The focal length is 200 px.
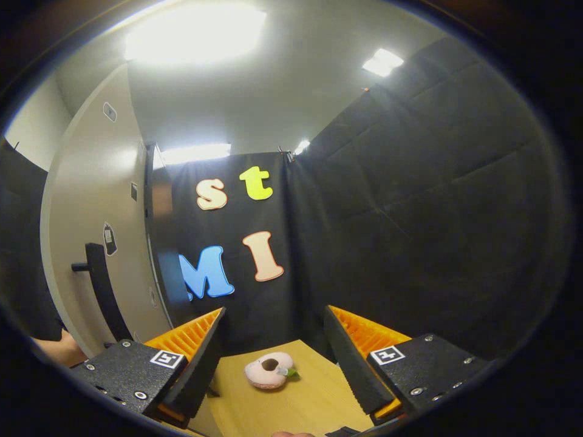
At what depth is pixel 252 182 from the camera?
1.259 meters

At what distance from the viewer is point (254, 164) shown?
1.346 metres

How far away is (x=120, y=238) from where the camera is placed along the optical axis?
0.225m

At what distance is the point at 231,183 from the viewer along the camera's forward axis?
1.193 m

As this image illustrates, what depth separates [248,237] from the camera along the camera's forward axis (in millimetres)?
1050

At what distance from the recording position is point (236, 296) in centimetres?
87.3

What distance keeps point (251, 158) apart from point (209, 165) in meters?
0.322

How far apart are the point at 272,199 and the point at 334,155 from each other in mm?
505

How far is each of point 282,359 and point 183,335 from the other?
0.641m

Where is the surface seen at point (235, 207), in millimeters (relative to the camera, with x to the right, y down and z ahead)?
(-333, -73, 1118)

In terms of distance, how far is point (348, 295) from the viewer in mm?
833

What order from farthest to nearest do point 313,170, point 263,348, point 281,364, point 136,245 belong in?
point 313,170, point 263,348, point 281,364, point 136,245

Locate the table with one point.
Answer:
[303,394]

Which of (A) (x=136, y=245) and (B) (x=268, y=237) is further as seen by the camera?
(B) (x=268, y=237)

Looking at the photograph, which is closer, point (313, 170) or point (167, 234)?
point (167, 234)

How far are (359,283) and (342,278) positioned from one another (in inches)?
3.98

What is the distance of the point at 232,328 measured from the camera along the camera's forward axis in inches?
30.99

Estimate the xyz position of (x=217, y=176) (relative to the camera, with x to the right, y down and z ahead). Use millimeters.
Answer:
(-484, -315, 1183)
